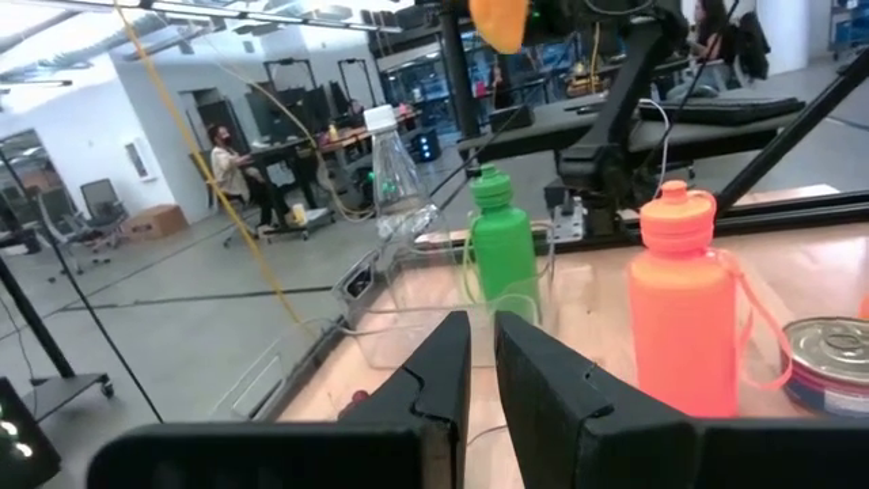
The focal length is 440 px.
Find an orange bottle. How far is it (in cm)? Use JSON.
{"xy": [683, 273], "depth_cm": 30.6}
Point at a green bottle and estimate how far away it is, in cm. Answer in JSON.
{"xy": [503, 239], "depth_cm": 50.0}
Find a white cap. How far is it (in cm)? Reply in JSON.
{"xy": [382, 114], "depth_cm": 45.4}
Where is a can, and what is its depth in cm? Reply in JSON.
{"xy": [828, 385], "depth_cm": 31.4}
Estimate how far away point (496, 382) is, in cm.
45.8
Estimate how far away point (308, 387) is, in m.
0.531
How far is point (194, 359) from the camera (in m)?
2.569
